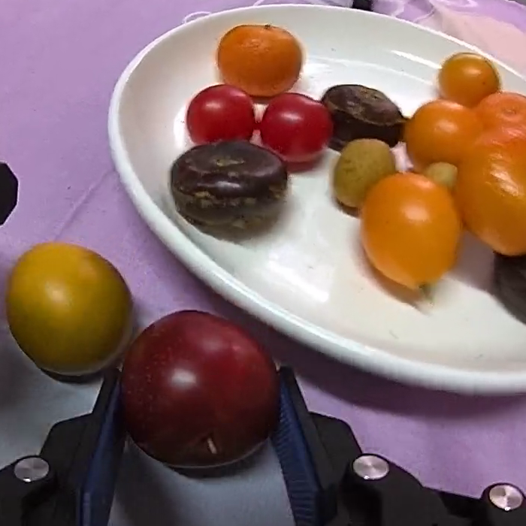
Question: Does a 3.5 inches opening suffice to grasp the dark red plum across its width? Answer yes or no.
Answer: Yes

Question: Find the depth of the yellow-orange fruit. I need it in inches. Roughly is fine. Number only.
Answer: 5

